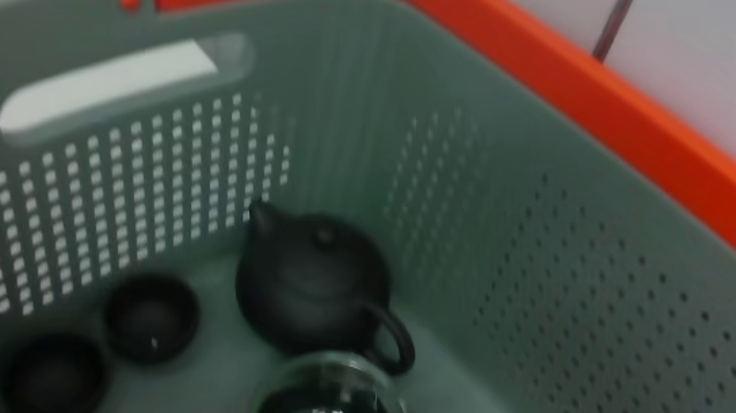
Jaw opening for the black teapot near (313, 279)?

The black teapot near (313, 279): about 78 mm.

